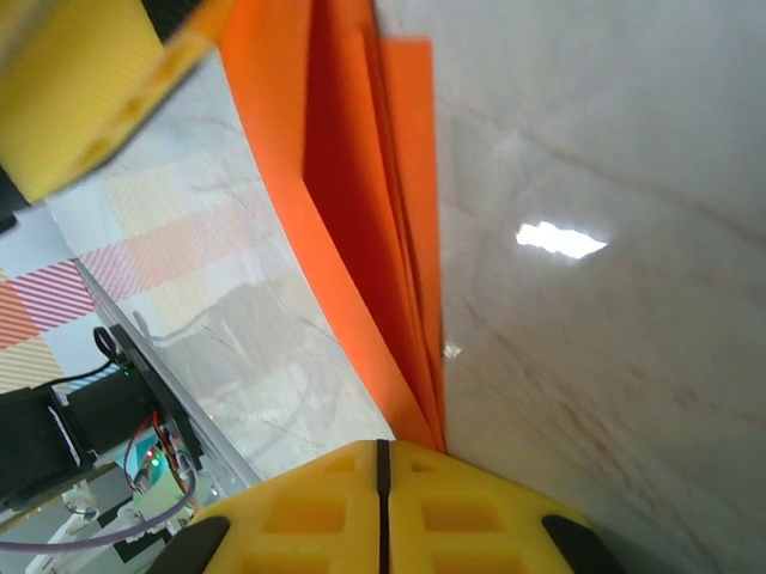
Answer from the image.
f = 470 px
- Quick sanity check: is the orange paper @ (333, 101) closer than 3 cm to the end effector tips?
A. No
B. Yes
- A.
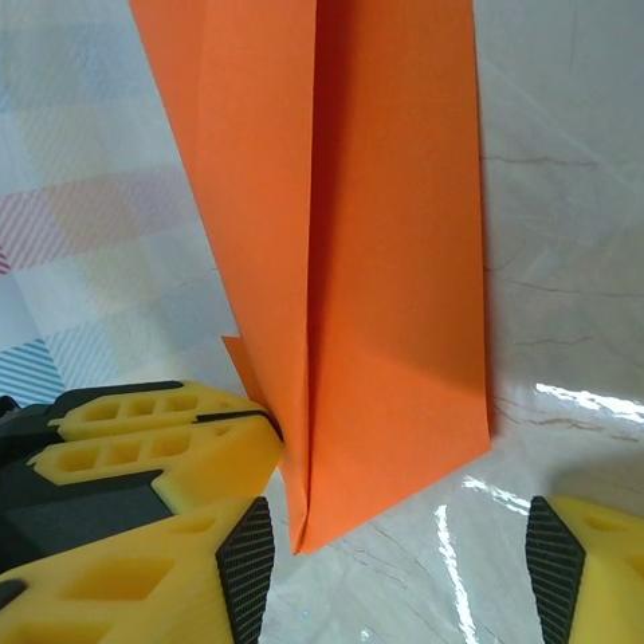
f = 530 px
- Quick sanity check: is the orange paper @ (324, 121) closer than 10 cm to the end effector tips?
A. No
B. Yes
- B.
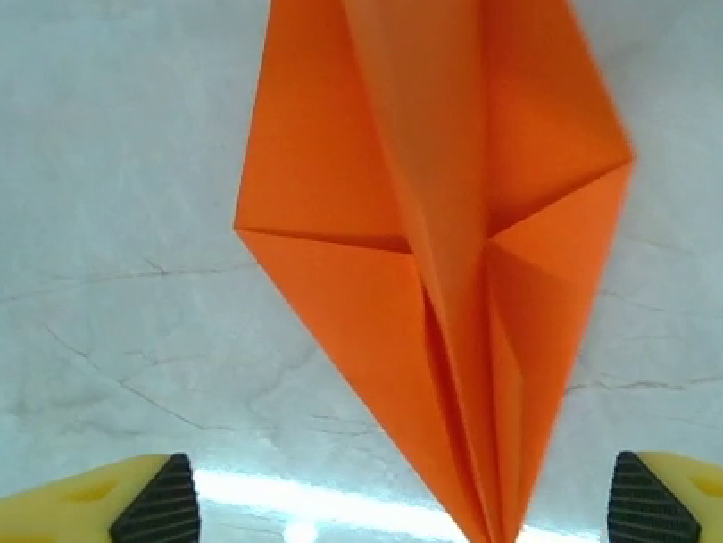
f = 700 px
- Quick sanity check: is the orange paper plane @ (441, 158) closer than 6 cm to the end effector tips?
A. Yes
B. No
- B.
